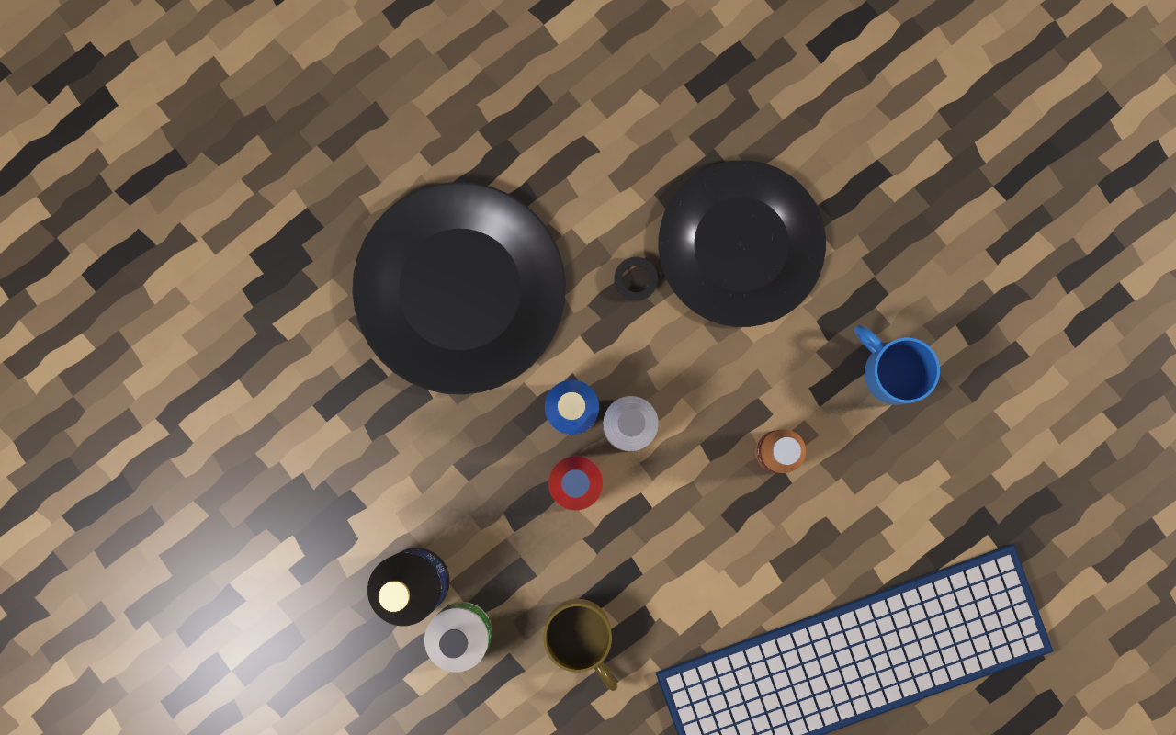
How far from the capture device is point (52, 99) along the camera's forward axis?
258.4 centimetres

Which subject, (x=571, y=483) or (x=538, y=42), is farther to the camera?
(x=538, y=42)

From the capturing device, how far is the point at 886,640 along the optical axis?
2.54 m

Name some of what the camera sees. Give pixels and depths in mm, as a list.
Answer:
- bottle [458,637]: 2389 mm

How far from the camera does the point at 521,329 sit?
100.94 inches

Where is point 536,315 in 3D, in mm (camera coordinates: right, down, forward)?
(-59, -59, 2562)

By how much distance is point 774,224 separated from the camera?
257.4 centimetres

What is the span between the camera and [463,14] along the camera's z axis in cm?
258.9

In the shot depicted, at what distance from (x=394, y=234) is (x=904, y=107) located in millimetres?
605

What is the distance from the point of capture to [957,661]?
2543mm

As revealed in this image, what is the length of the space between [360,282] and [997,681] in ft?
2.81

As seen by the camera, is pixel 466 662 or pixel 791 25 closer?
pixel 466 662

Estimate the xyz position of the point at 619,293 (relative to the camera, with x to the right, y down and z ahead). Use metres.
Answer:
(0.036, -0.085, 2.562)

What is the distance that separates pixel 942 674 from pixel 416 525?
62.1cm

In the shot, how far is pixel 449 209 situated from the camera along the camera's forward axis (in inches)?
101.07

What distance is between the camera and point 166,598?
2.56 meters

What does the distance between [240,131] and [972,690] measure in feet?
3.46
